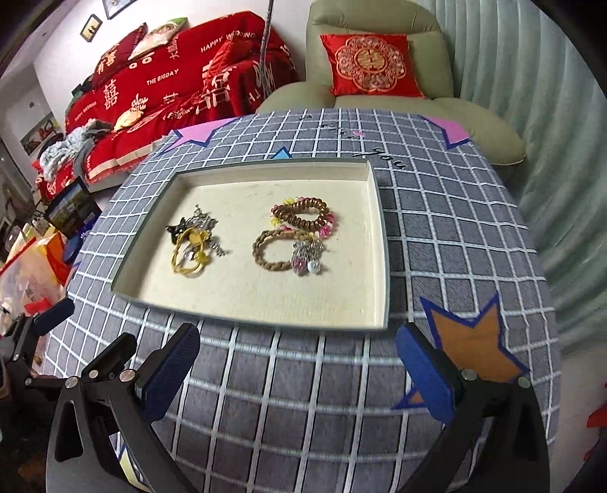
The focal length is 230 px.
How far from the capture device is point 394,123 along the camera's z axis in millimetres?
390

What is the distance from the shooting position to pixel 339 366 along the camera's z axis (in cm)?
17.6

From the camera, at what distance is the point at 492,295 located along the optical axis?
0.18 metres

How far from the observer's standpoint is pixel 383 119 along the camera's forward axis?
0.40 meters

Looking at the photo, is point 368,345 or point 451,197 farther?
point 451,197

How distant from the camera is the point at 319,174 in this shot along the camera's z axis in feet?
0.97

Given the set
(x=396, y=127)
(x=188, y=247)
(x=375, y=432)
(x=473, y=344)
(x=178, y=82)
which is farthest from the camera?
(x=178, y=82)

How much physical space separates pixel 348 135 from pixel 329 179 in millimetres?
142

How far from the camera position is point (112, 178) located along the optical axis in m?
1.18

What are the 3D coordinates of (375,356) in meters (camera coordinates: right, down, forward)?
(0.065, 0.081, 0.176)

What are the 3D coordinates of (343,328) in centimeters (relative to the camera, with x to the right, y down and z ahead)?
(3.3, 5.0, 16.1)

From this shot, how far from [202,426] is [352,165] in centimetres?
33.2

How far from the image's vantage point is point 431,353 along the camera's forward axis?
77mm

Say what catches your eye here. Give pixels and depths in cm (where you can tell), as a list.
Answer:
- brown coil band (304, 214)
- braided tan bracelet (266, 250)
- checked cloth (470, 341): 16.5 cm

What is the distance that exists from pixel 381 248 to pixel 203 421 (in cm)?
22.6

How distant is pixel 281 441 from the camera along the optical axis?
146 millimetres

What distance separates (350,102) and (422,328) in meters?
0.87

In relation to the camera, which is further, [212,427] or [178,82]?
[178,82]
